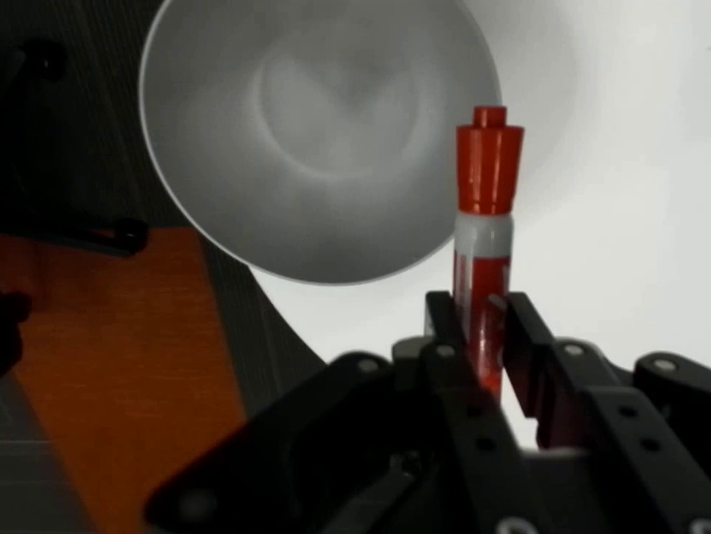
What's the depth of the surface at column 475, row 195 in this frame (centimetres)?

15

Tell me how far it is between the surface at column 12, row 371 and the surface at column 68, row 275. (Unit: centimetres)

41

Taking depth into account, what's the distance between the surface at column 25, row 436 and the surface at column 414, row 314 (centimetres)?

166

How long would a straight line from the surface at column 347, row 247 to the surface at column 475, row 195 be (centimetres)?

17

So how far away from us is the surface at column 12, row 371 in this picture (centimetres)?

149

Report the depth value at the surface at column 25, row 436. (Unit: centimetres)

163

